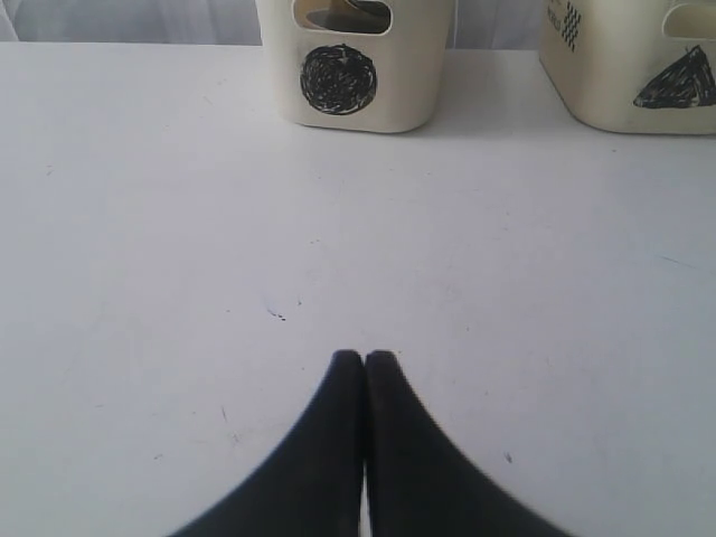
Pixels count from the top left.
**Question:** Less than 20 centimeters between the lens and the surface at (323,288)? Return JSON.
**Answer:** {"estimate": false}

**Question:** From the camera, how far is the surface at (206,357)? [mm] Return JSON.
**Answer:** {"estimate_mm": 302}

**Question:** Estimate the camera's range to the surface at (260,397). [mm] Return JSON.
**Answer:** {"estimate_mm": 282}

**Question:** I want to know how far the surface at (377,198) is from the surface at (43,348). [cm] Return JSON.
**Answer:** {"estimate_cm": 24.3}

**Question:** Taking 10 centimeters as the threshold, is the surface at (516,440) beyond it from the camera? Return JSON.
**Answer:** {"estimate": true}

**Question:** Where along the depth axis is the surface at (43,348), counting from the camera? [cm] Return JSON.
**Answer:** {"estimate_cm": 30.5}

